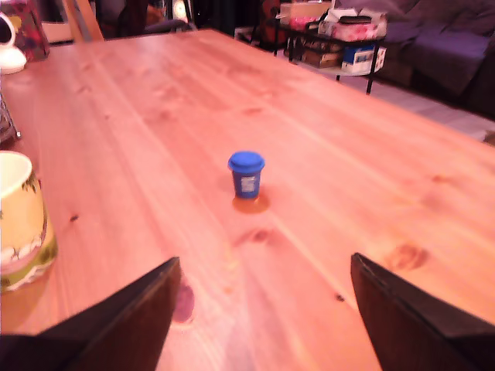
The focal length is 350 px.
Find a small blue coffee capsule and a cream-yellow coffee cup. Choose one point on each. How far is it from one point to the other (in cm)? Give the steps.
Small blue coffee capsule: pixel (246, 174), depth ≈ 33.3 cm
Cream-yellow coffee cup: pixel (21, 222), depth ≈ 24.5 cm
Gap across the image ≈ 16.0 cm
Depth gap = 33.3 − 24.5 = 8.8 cm
Straight-line distance = √(gap across the image² + depth gap²) = √(16.0² + 8.8²) = 18.3 cm
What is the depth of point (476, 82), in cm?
233.1
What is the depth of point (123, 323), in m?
0.09
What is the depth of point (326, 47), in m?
2.43
